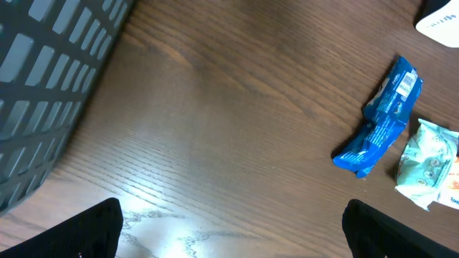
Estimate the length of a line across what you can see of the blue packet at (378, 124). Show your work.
True size ≈ 16.0 cm
Edge pixels: (348, 169), (416, 71)
Apparent size = √((416 − 348)² + (169 − 71)²) = 119 px
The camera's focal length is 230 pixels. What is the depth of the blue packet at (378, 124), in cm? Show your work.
Depth = focal length × true size ÷ apparent size = 230 × 16.0 ÷ 119 = 30.9 cm
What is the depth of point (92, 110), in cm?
27.3
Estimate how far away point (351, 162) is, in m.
0.311
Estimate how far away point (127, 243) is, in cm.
28.9
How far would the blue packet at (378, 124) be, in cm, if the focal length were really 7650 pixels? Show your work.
Depth = focal length × true size ÷ apparent size = 7650 × 16.0 ÷ 119 = 1028.6 cm
